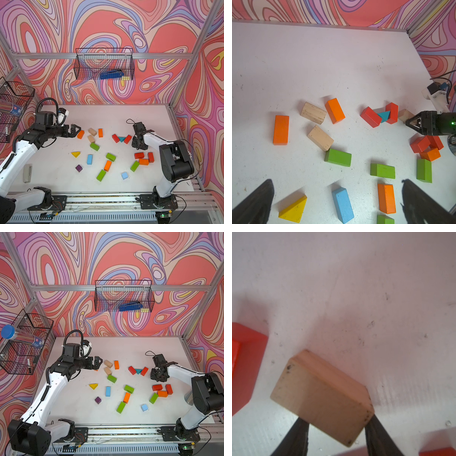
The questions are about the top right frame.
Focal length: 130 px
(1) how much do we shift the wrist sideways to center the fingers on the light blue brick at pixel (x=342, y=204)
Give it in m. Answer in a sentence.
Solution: Laterally, the light blue brick at pixel (x=342, y=204) lies away from the gripper tips by 0.015 m right.
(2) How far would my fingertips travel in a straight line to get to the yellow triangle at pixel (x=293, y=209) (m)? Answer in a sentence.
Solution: Measured from the fingertips, the yellow triangle at pixel (x=293, y=209) is 0.215 m away.
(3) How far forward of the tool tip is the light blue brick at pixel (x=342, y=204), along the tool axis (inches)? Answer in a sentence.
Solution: The axial distance from the jaws to the light blue brick at pixel (x=342, y=204) is 4.2 in.
